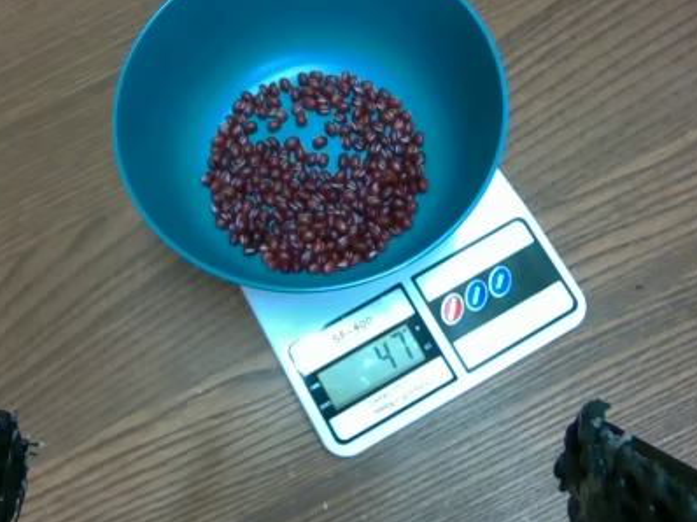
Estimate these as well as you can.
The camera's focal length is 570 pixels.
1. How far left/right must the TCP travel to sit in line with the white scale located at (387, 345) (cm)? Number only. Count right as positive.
4.4
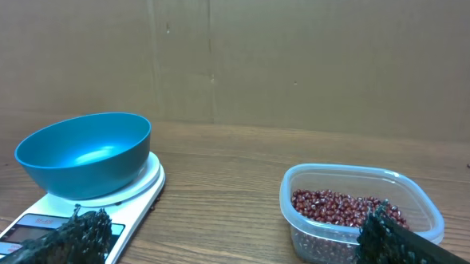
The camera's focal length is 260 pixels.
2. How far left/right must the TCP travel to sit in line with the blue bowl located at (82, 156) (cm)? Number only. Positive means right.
-25.0
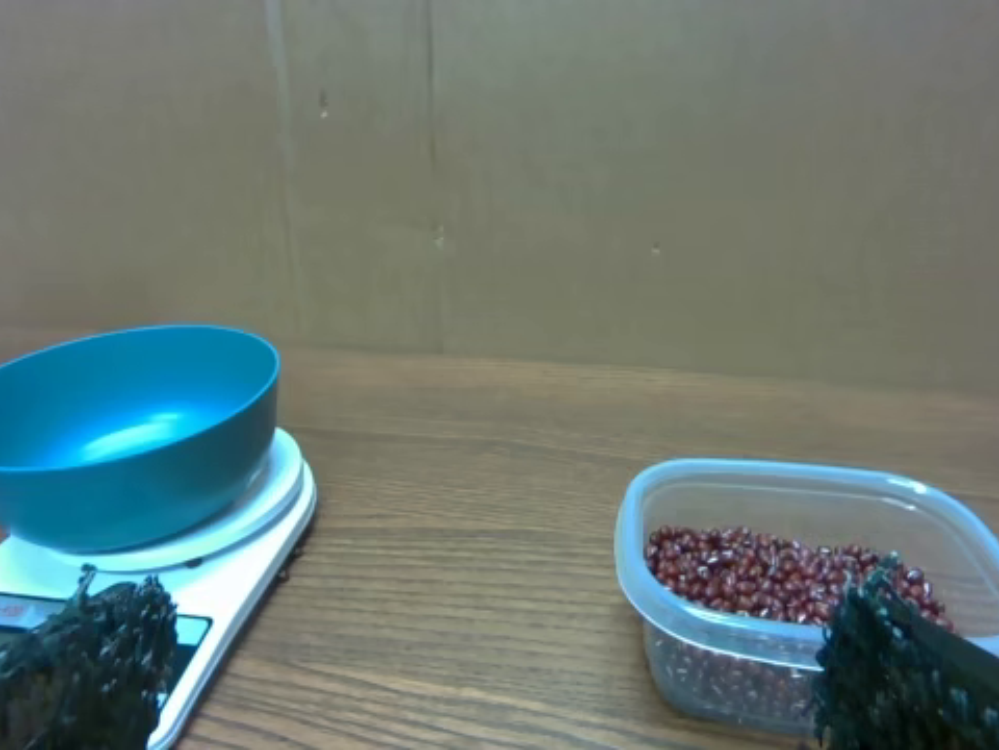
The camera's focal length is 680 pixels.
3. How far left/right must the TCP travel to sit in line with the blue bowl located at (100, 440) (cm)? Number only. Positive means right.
-25.0
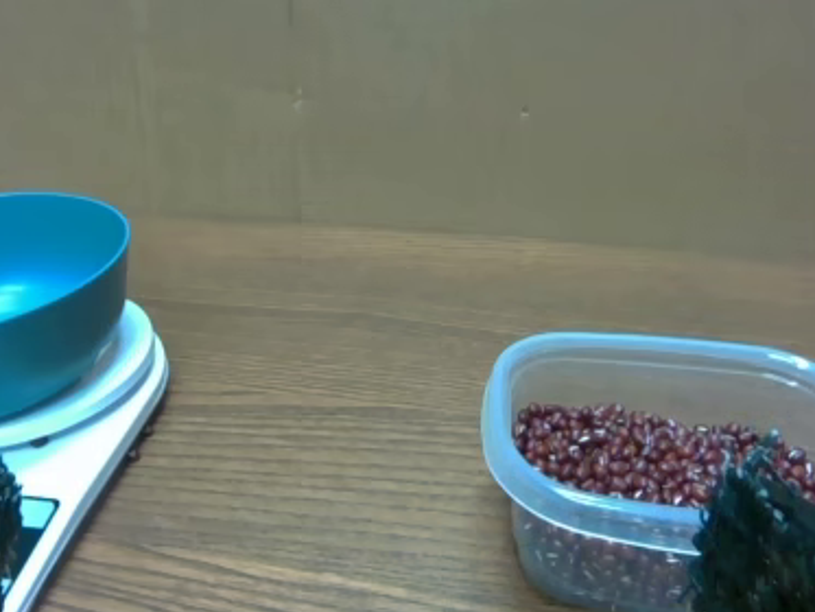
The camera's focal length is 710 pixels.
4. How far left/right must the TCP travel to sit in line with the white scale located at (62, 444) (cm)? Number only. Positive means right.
-15.0
